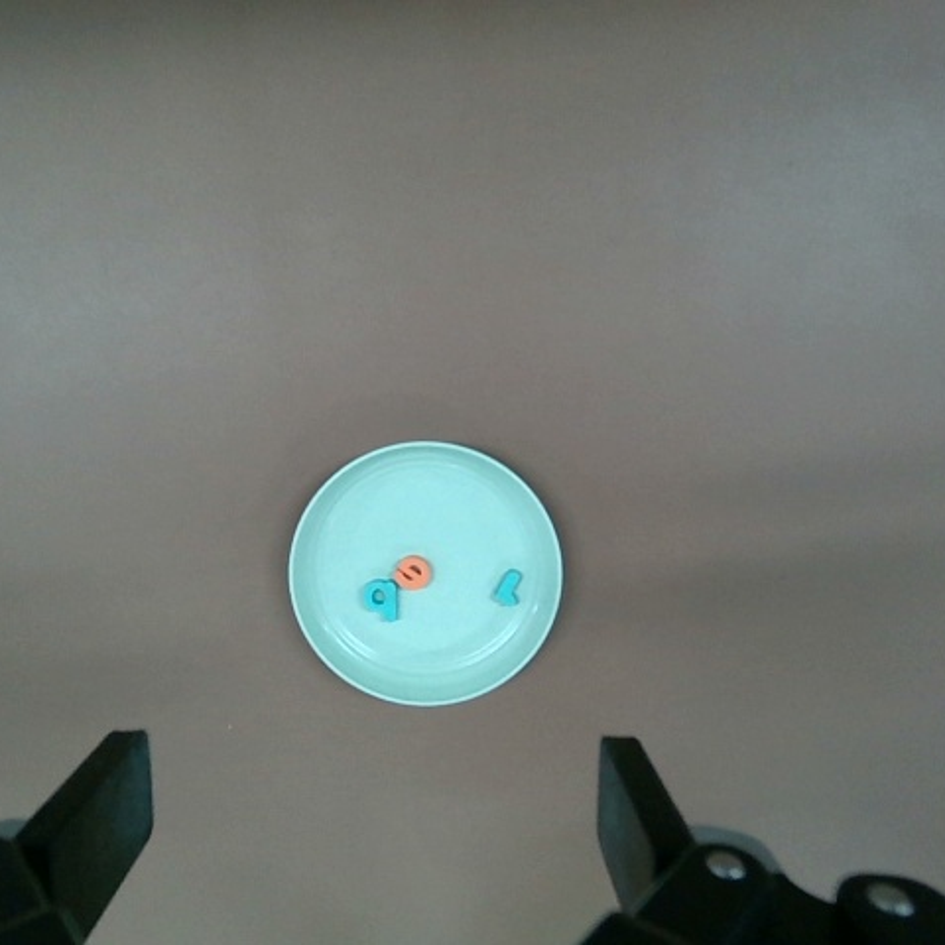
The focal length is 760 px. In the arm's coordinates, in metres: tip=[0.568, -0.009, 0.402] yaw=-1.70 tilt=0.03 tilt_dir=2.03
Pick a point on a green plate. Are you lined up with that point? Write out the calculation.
Green plate: at (359, 503)
Going straight down, the gripper lands at: (426, 483)
Offset right in the image ≈ -0.051 m
Offset up in the image ≈ -0.014 m
Image right, in the arm's axes = (cos(yaw), sin(yaw)) = (cos(-1.70), sin(-1.70)) = (-0.129, -0.992)
Image up, in the arm's axes = (-sin(yaw), cos(yaw)) = (0.992, -0.129)
Move = offset right × image right + offset up × image up = -0.051 × (-0.129, -0.992) + (-0.014) × (0.992, -0.129) = (-0.007, 0.052) m
New position = tip + move = (0.568, -0.009) + (-0.007, 0.052) = (0.561, 0.043) m
Distance to move = √((-0.007)² + 0.052²) = 0.052 m
Lined up (within 0.02 m)? 0.052 ≥ 0.02, so no
